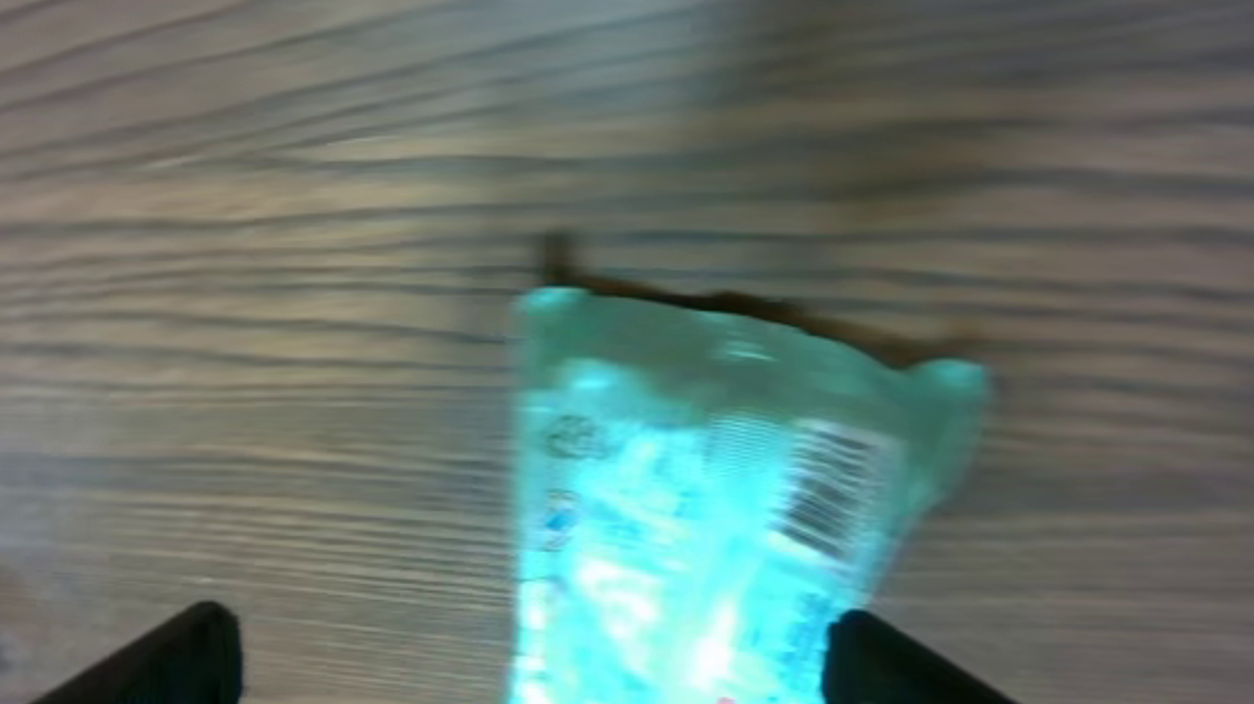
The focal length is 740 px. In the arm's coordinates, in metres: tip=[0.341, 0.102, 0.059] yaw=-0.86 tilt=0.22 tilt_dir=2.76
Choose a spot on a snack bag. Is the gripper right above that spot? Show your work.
Snack bag: pixel (739, 457)
Spot straight below the gripper: (590, 434)
Error right in the picture ≈ 0.026 m
Error up in the picture ≈ 0.000 m
Picture right, in the arm's axes = (cos(yaw), sin(yaw)) = (cos(-0.86), sin(-0.86)) = (0.652, -0.758)
Picture up, in the arm's axes = (-sin(yaw), cos(yaw)) = (0.758, 0.652)
Move = error right * picture right + error up * picture up = 0.026 * (0.652, -0.758) + 0.000 * (0.758, 0.652) = (0.017, -0.020) m
New position = tip + move = (0.341, 0.102) + (0.017, -0.020) = (0.358, 0.082) m
Length of the move = sqrt(0.017^2 + (-0.020)^2) = 0.026 m
Lined up (within 0.02 m)? 0.026 >= 0.02, so no
